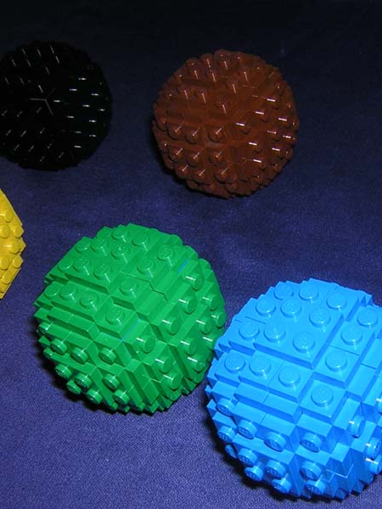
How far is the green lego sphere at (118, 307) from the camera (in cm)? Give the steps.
Edges: (33, 315), (226, 315)
Actual size ≈ 5.9 cm
Size in pixels = 226 − 33 = 193 px
Focal length ≈ 710 px
Depth = focal length × actual size ÷ size in pixels = 710 × 5.9 ÷ 193 = 21.7 cm
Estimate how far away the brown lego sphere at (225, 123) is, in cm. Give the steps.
Edges: (223, 49), (223, 198)
Actual size ≈ 5.9 cm
Size in pixels = 198 − 49 = 149 px
Depth = focal length × actual size ÷ size in pixels = 710 × 5.9 ÷ 149 = 28.1 cm
